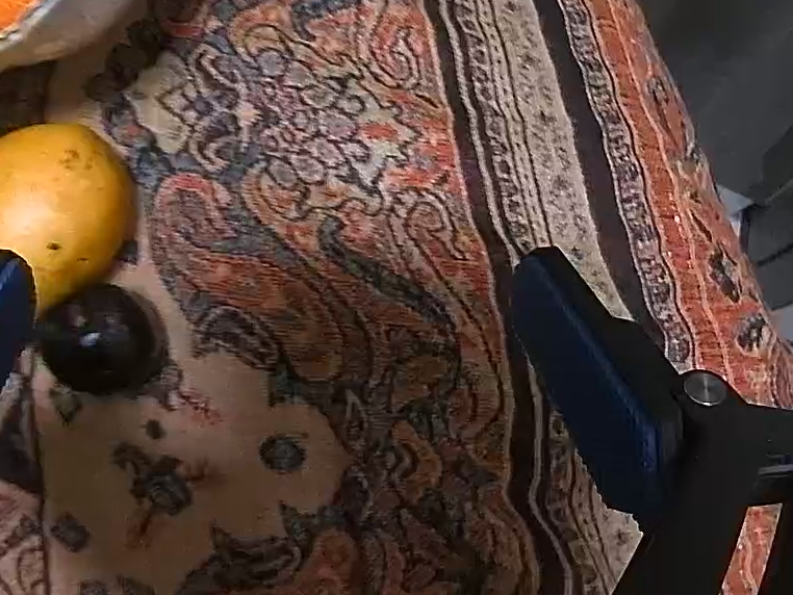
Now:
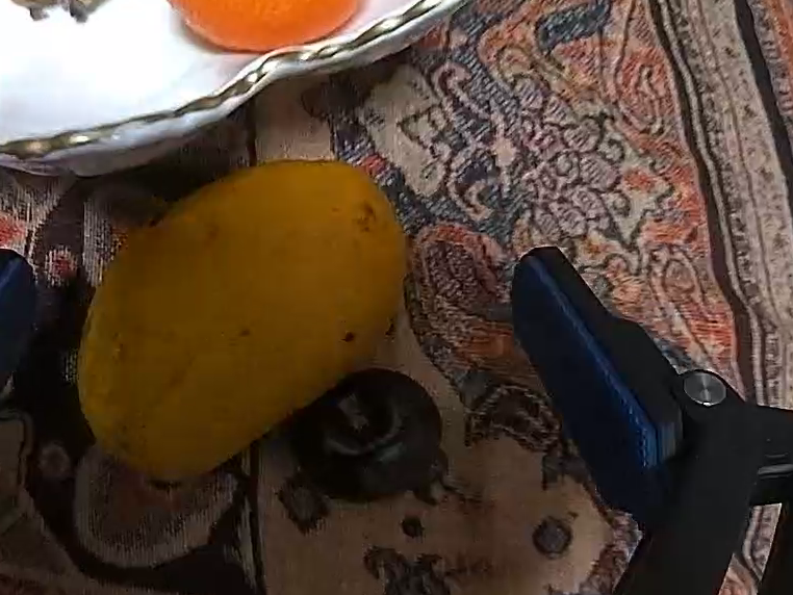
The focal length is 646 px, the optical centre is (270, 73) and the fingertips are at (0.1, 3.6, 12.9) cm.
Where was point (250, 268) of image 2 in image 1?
out of view
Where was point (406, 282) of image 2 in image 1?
[150, 223]
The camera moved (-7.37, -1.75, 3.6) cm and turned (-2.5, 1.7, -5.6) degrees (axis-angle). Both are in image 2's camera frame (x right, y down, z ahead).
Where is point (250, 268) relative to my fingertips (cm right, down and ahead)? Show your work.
Match in image 1: out of view, so can't triangulate
Depth ≈ 11.0 cm
Right of the camera = (x − centre x) × depth / focal length = (250 − 270) × 11.0 / 646 = -0.3 cm
Down from the camera = (y − centre y) × depth / focal length = (268 − 73) × 11.0 / 646 = 3.3 cm
From the fingertips = (right, down, depth) − fingertips = (-0.3, 3.3, 11.0) − (0.1, 3.6, 12.9) = (-0.4, -0.3, -1.9) cm
Between the fingers? yes
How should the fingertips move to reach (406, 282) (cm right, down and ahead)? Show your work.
Match in image 1: (150, 223)
Lens distortion: small
Without the rotation = (150, 223) rotated by (2.5, -1.7, 5.6) degrees = (119, 181)
Parallax in x = 119 − 406 = -287 px
Pixels from centre = 119 − 270 = -151 px
Depth = (focal length × move right − pixels from centre × move ahead) / parallax = (646 × (-7.37) − (-151) × 3.6) / (-287) = (-4761.02 − (-543.6)) / (-287) = -4217.42 / (-287) = 14.7 cm
Right of the camera ≈ 3.3 cm
Down from the camera ≈ 5.0 cm
From the fingertips = (right, down, depth) − fingertips = (3.3, 5.0, 14.7) − (0.1, 3.6, 12.9) = (3.2, 1.4, 1.8) cm
Between the fingers? maybe
